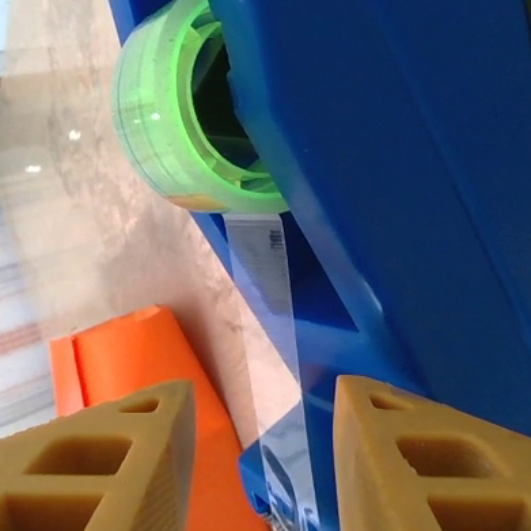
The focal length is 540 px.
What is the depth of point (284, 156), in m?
0.08
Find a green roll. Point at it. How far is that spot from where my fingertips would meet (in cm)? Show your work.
Where the fingertips would meet: at (266, 401), depth ≈ 9.4 cm
Green roll: at (182, 137), depth ≈ 8.4 cm
Ahead = object depth − fingertip depth = 8.4 − 9.4 = -1.0 cm
Right of the fingertips ≈ -1.3 cm
Down from the fingertips ≈ -4.5 cm
Straight-line distance = √(ahead² + right² + down²) = √((-1.0)² + (-1.3)² + (-4.5)²) = 4.8 cm
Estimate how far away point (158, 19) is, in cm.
8.5
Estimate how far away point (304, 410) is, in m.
0.13
